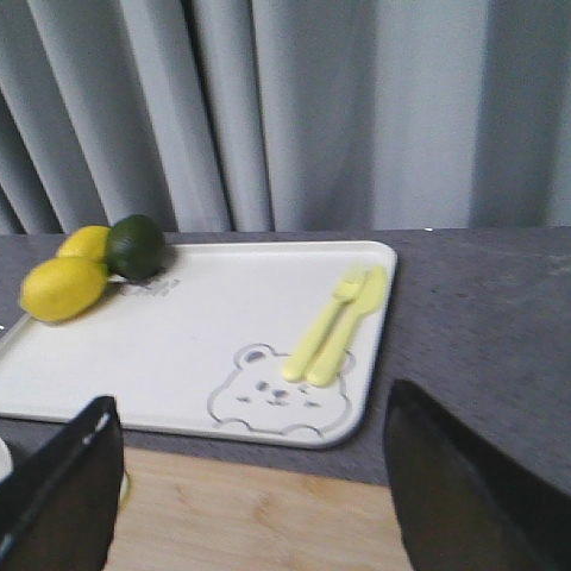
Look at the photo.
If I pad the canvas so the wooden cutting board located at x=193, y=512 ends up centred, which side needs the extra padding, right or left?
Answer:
left
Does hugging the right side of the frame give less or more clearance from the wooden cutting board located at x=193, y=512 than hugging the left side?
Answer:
more
